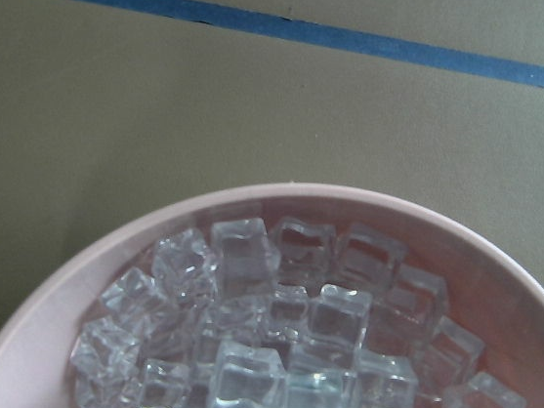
How far off is the spot at pixel (466, 123) from whoever took this picture, in centimetres? -> roughly 22.7cm
Distance from the spot at pixel (63, 382) to the spot at pixel (466, 123), in centimetres? -> roughly 21.5cm
how about the spot at pixel (63, 382), is it farther than 30cm from the camera -> no
is the spot at pixel (440, 89) more distant from the lens than the spot at pixel (149, 294) -> yes
Can you tell how far the spot at pixel (264, 64) is from the camera, in centimetres? -> roughly 21.9cm
What is the distance between the spot at pixel (149, 294) and the spot at pixel (359, 332), measured point to point, in centimetres? -> roughly 8.3cm
